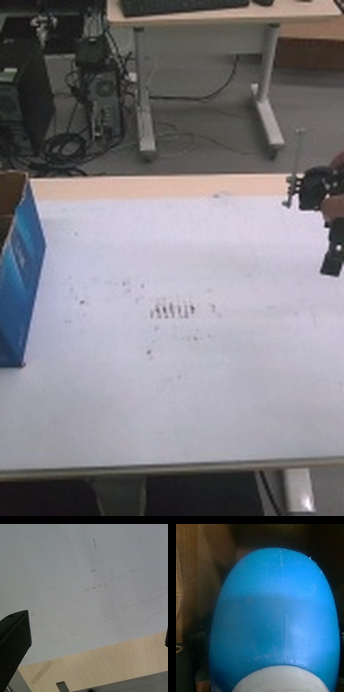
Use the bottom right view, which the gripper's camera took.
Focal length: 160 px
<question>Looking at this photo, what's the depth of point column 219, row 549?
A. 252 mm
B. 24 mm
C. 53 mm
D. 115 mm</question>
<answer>D</answer>
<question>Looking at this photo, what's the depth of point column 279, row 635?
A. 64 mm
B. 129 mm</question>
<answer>A</answer>
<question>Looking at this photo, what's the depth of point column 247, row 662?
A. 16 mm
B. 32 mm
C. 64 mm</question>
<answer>C</answer>
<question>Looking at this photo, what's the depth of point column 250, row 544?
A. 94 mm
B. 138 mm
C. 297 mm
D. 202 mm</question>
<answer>D</answer>
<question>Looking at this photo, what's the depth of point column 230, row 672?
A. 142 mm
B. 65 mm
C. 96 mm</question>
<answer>B</answer>
